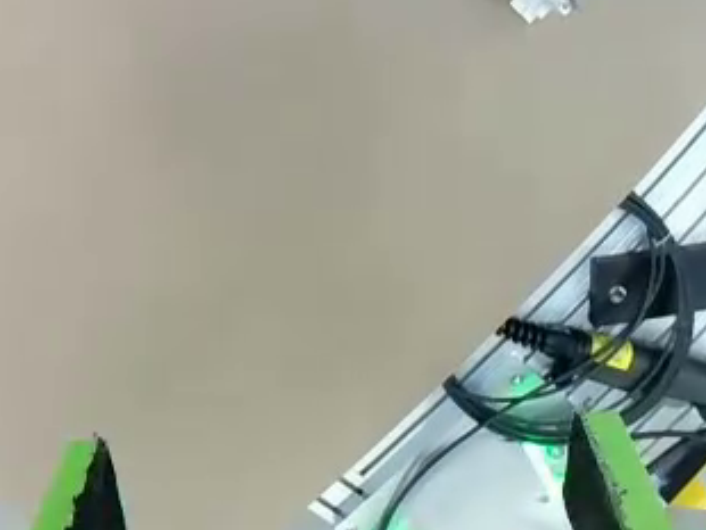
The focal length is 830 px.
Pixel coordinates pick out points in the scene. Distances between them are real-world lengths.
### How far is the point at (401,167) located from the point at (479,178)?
I get 1.9 inches.

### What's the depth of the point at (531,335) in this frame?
27.0 inches from the camera.

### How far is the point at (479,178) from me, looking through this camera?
Somewhere near 19.3 inches.

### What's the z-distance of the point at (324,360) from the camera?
It's about 20.7 inches away.

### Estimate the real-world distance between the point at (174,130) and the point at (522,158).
About 8.1 inches apart.

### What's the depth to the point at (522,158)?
19.2 inches from the camera.

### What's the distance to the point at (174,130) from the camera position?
The camera is 18.0 inches from the point at (174,130).

